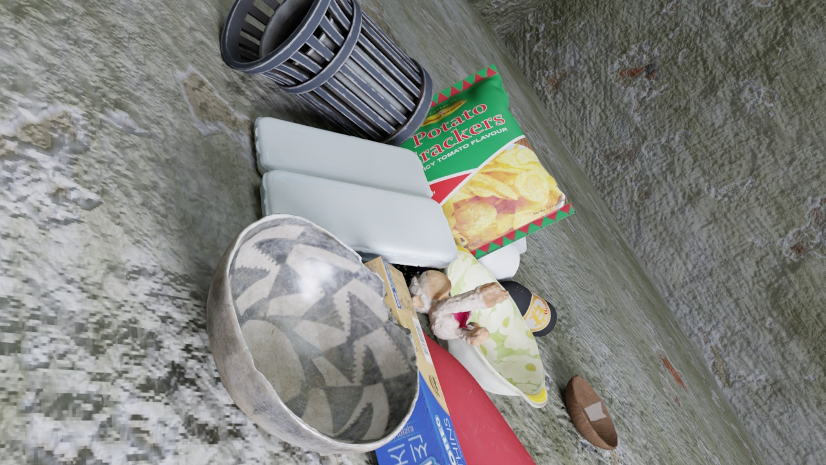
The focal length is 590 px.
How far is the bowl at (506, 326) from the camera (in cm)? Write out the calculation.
Edges: (445, 272), (547, 395)
Actual span: about 19.4 cm
Span in pixels = sqrt((547 - 445)^2 + (395 - 272)^2) = 160 px
Distance = focal length * actual span / span in pixels = 590 * 19.4 / 160 = 71.5 cm
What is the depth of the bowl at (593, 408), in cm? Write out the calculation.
Edges: (571, 377), (614, 449)
Actual span: about 12.6 cm
Span in pixels = sqrt((614 - 571)^2 + (449 - 377)^2) = 84 px
Distance = focal length * actual span / span in pixels = 590 * 12.6 / 84 = 88.5 cm
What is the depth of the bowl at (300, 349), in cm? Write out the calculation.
Edges: (307, 220), (307, 450)
Actual span: about 16.6 cm
Span in pixels = 450 - 220 = 230 px
Distance = focal length * actual span / span in pixels = 590 * 16.6 / 230 = 42.6 cm
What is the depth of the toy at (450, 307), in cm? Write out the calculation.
Edges: (410, 280), (508, 298)
Actual span: about 10.1 cm
Span in pixels = sqrt((508 - 410)^2 + (298 - 280)^2) = 100 px
Distance = focal length * actual span / span in pixels = 590 * 10.1 / 100 = 59.6 cm
